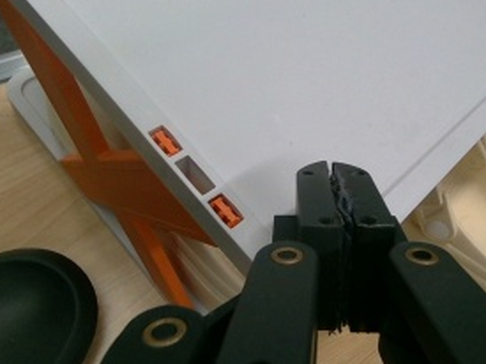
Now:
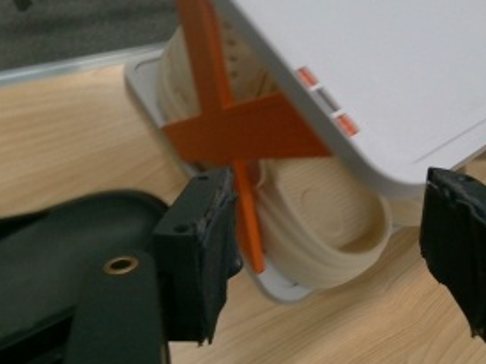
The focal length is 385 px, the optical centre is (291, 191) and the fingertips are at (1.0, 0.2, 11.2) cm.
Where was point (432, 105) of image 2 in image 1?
[351, 147]
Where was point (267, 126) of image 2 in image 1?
[146, 190]
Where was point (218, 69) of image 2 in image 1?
[80, 112]
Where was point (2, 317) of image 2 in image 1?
out of view
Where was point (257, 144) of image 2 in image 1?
[147, 206]
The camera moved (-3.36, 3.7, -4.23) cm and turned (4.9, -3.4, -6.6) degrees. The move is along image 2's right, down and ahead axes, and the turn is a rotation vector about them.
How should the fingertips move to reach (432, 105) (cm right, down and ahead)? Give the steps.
In image 1: (351, 147)
Lens distortion: small
With the camera's turn undone = (351, 147) rotated by (-4.9, 3.4, 6.6) degrees = (377, 188)
Parallax in y = 188 − 105 = 83 px
Pixels from centre = 188 − 191 = -3 px
Depth = (focal length × move down − pixels from centre × move ahead) ÷ parallax = (385 × 3.7 − (-3) × (-4.23)) ÷ 83 = (1424.5 − 12.69) ÷ 83 = 1411.81 ÷ 83 = 17.0 cm
Right of the camera = (x − centre x) × depth ÷ focal length = (432 − 291) × 17.0 ÷ 385 = 6.2 cm
Down from the camera = (y − centre y) × depth ÷ focal length = (105 − 191) × 17.0 ÷ 385 = -3.8 cm
From the fingertips = (right, down, depth) − fingertips = (6.2, -3.8, 17.0) − (1.0, 0.2, 11.2) = (5.2, -4.0, 5.8) cm
If I closed now, would that point be between the fingertips? no
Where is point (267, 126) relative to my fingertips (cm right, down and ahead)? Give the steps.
In image 1: (146, 190)
Lens distortion: small
With the camera's turn undone = (146, 190) rotated by (-4.9, 3.4, 6.6) degrees = (170, 208)
Parallax in x = 170 − 267 = -97 px
Pixels from centre = 170 − 291 = -121 px
Depth = (focal length × move right − pixels from centre × move ahead) ÷ parallax = (385 × (-3.36) − (-121) × (-4.23)) ÷ (-97) = (-1293.6 − 511.83) ÷ (-97) = -1805.43 ÷ (-97) = 18.6 cm
Right of the camera = (x − centre x) × depth ÷ focal length = (267 − 291) × 18.6 ÷ 385 = -1.2 cm
Down from the camera = (y − centre y) × depth ÷ focal length = (126 − 191) × 18.6 ÷ 385 = -3.1 cm
From the fingertips = (right, down, depth) − fingertips = (-1.2, -3.1, 18.6) − (1.0, 0.2, 11.2) = (-2.2, -3.3, 7.4) cm
If I closed now, would that point be between the fingertips? no
